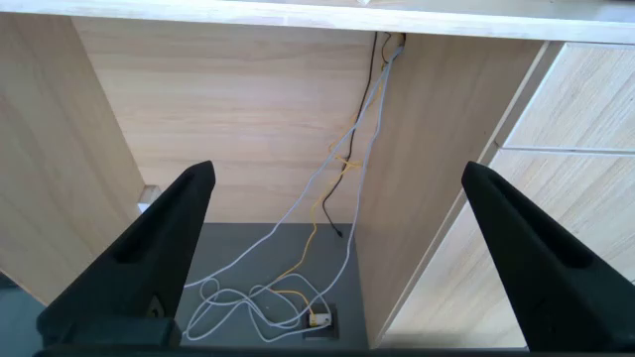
* **depth at the spot at pixel (306, 166):** 105 cm
* **distance camera to the spot at pixel (97, 138):** 83 cm
* **Euclidean distance the spot at pixel (97, 138) to the spot at pixel (291, 146):** 50 cm
* **the spot at pixel (285, 338) depth:** 100 cm
